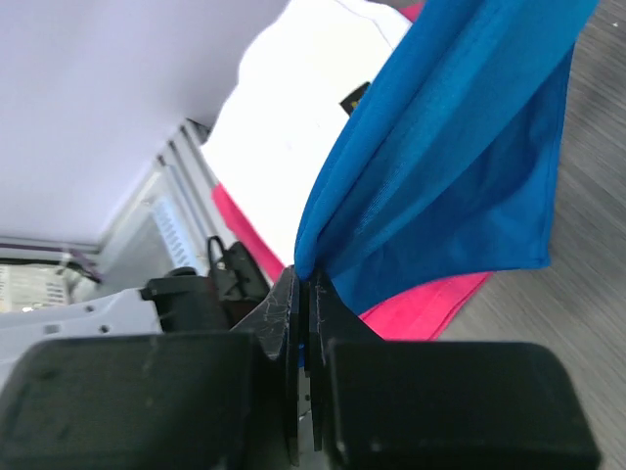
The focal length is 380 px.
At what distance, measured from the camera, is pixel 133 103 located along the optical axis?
48.2 centimetres

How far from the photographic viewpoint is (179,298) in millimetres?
313

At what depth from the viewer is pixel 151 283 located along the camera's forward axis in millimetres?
300

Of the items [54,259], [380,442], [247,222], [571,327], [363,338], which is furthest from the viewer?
[54,259]

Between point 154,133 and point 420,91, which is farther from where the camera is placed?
point 154,133

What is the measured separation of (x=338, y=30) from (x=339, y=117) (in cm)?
8.1

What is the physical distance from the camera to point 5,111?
41.3 cm

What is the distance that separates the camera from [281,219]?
0.356m

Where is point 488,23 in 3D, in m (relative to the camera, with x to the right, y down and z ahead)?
(0.062, -0.074, 0.134)

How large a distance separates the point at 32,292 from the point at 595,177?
79.7cm

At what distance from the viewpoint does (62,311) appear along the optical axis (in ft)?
0.813

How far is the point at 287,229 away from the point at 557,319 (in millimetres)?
222

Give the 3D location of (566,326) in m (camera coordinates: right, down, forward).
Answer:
(0.176, 0.064, 0.264)

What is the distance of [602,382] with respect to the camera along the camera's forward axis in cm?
25.0

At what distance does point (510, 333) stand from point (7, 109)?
54.0 centimetres

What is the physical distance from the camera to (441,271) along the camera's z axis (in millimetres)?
292

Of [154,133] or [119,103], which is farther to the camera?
[154,133]
